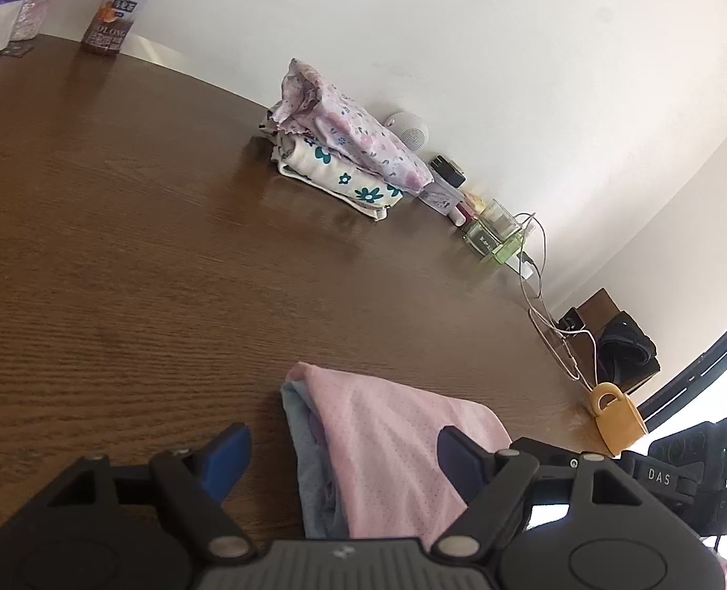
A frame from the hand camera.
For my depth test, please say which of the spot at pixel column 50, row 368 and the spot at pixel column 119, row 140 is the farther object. The spot at pixel column 119, row 140.
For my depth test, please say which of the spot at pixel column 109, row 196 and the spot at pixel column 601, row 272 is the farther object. The spot at pixel column 601, row 272.
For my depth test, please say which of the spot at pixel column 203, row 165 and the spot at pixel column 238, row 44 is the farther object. The spot at pixel column 238, row 44.
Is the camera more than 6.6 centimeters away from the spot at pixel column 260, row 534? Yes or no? Yes.
